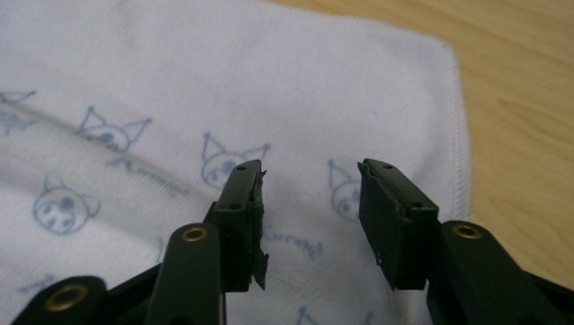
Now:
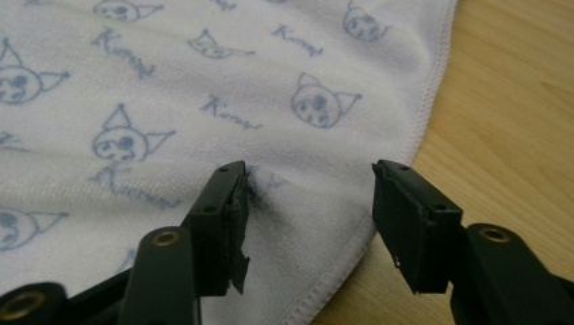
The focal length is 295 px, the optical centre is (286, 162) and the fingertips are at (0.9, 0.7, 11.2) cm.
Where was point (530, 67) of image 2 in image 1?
[486, 82]
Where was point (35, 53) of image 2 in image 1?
out of view
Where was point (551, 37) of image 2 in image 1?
[512, 46]
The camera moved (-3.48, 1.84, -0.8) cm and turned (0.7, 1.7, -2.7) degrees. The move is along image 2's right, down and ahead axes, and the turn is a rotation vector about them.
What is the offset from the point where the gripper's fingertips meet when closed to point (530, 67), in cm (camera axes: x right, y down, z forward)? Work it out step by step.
In image 1: (486, 82)
Lens distortion: small
Corrected for the turn = (486, 82) rotated by (-0.7, -1.7, 2.7) degrees = (476, 96)
Parallax in x = 476 − 530 = -54 px
Pixels from centre = 476 − 286 = 190 px
Depth = (focal length × move right − pixels from centre × move ahead) / parallax = (295 × (-3.48) − 190 × (-0.8)) / (-54) = (-1026.6 − (-152)) / (-54) = -874.6 / (-54) = 16.2 cm
Right of the camera = (x − centre x) × depth / focal length = (530 − 286) × 16.2 / 295 = 13.4 cm
Down from the camera = (y − centre y) × depth / focal length = (67 − 162) × 16.2 / 295 = -5.2 cm
Offset = (right, down, depth) − fingertips = (13.4, -5.2, 16.2) − (0.9, 0.7, 11.2) = (12.5, -5.9, 5.0) cm
If I closed now, would that point be between the fingertips? no
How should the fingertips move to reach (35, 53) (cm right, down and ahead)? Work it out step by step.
In image 1: out of view, so can't triangulate
Estimated depth ≈ 12.2 cm
Right of the camera = (x − centre x) × depth / focal length = (35 − 286) × 12.2 / 295 = -10.4 cm
Down from the camera = (y − centre y) × depth / focal length = (53 − 162) × 12.2 / 295 = -4.5 cm
Offset = (right, down, depth) − fingertips = (-10.4, -4.5, 12.2) − (0.9, 0.7, 11.2) = (-11.3, -5.2, 1.0) cm
If I closed now, would that point be between the fingertips? no
